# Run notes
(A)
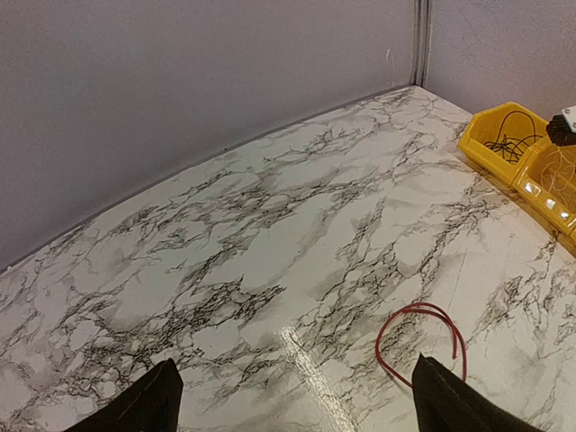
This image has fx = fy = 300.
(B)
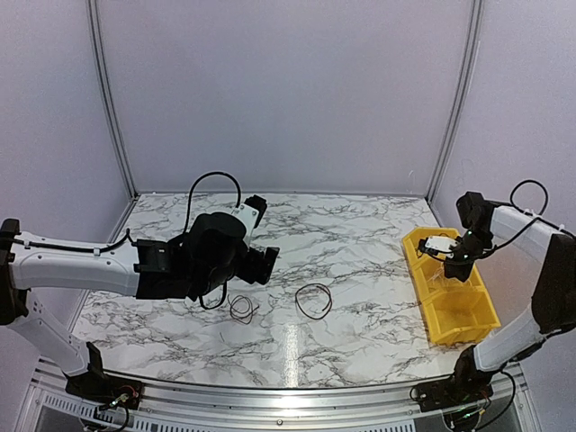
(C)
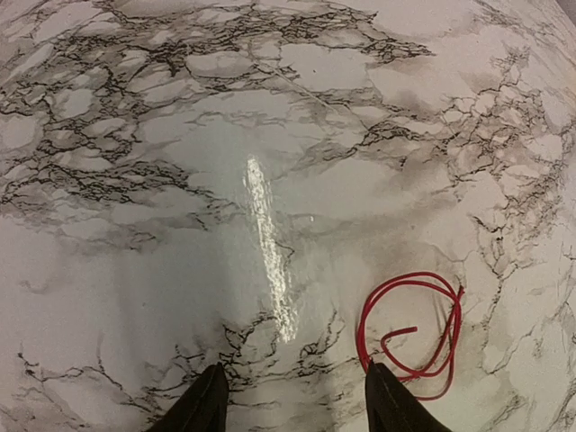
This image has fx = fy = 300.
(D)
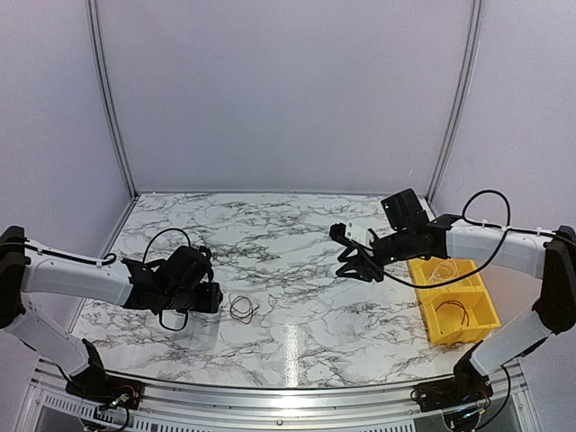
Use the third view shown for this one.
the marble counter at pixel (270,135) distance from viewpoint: 6.1 inches.
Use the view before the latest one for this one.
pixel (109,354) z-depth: 4.6 inches.
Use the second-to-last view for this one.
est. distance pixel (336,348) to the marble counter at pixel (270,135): 4.4 inches.
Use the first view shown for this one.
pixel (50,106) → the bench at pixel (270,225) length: 16.5 inches.
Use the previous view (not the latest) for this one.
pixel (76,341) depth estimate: 4.5 inches.
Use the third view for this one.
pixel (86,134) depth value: 5.4 inches.
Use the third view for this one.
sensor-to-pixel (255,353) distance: 5.1 inches.
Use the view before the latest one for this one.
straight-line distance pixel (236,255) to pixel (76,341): 3.6 inches.
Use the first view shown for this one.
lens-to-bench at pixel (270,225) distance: 16.7 inches.
